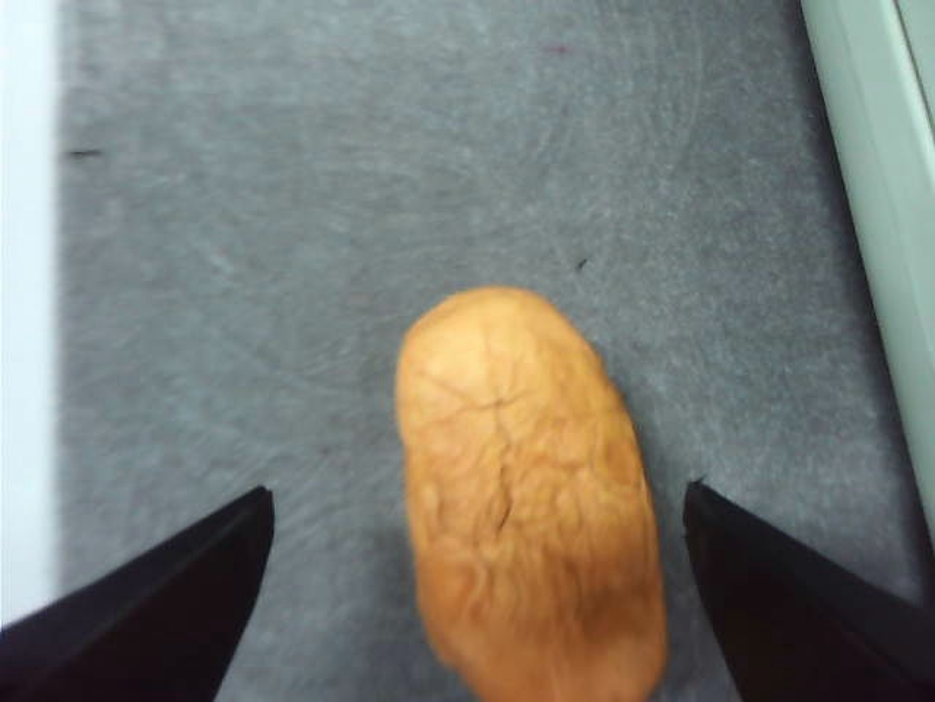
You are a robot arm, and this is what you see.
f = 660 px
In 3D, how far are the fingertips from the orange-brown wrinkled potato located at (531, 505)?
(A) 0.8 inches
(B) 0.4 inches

(B)

